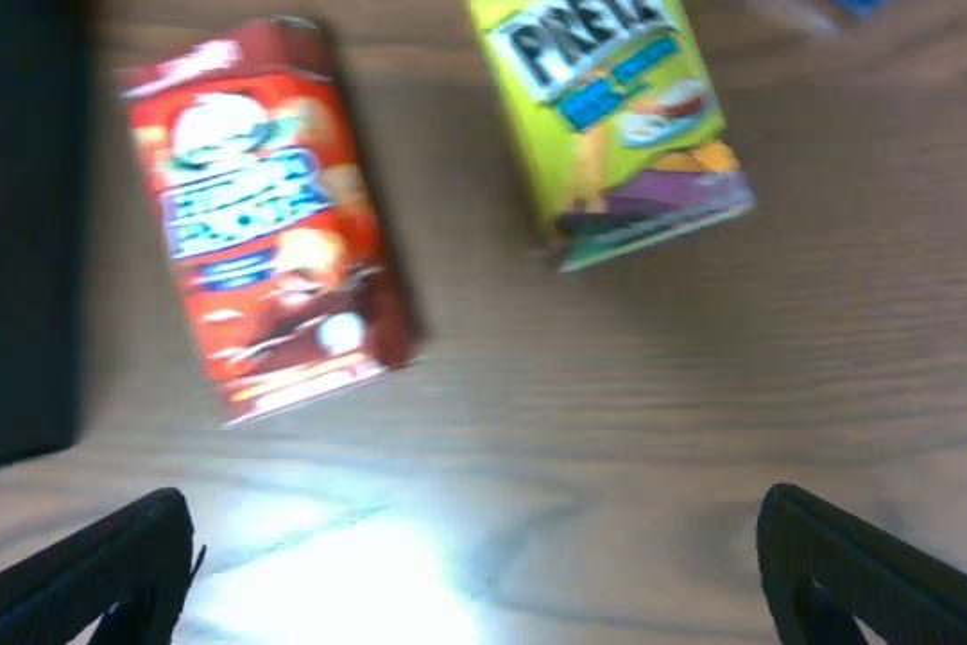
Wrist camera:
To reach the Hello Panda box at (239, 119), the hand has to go left.
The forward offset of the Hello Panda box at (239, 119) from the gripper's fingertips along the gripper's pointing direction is 6 inches.
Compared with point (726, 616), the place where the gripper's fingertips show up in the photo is higher.
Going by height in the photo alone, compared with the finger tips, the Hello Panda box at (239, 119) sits higher.
